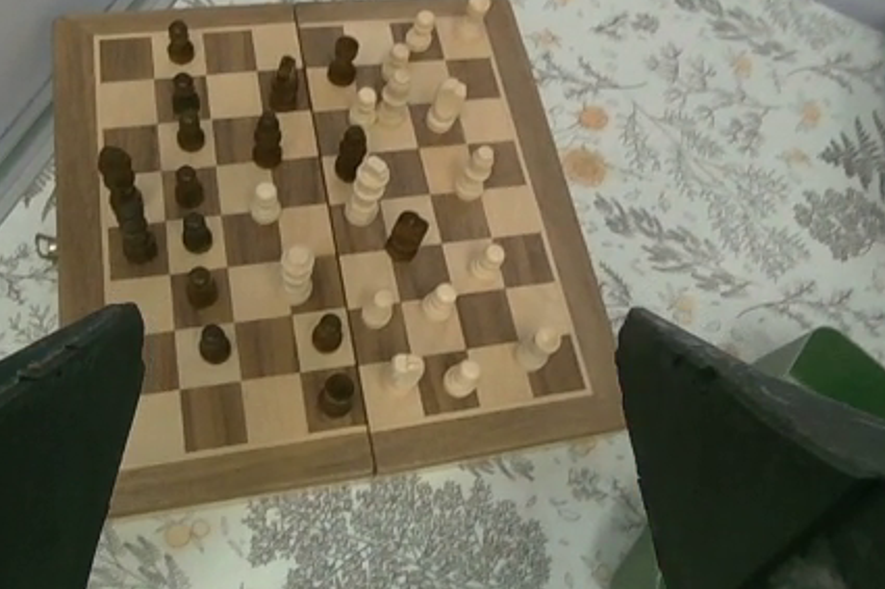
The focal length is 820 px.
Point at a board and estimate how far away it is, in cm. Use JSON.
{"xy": [261, 473], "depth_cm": 38.5}
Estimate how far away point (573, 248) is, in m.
0.464
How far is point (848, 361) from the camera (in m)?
0.435
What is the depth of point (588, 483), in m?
0.432
